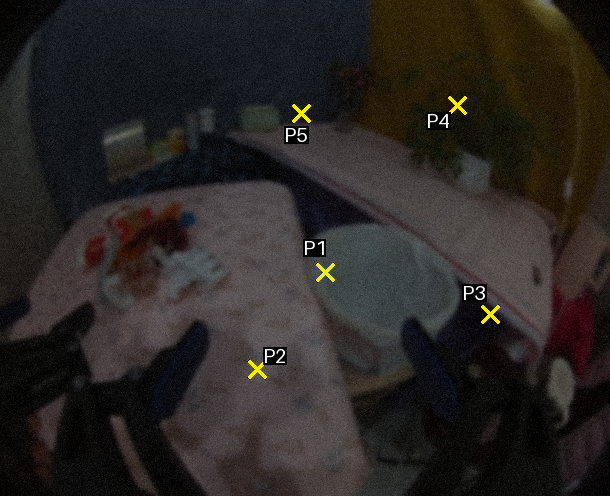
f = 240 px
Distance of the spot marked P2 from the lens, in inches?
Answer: 9.8 inches
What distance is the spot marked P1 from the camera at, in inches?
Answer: 17.6 inches
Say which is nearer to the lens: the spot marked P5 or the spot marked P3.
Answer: the spot marked P3
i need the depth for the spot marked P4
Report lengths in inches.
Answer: 19.8 inches
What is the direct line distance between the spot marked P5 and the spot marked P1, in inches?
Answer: 44.8 inches
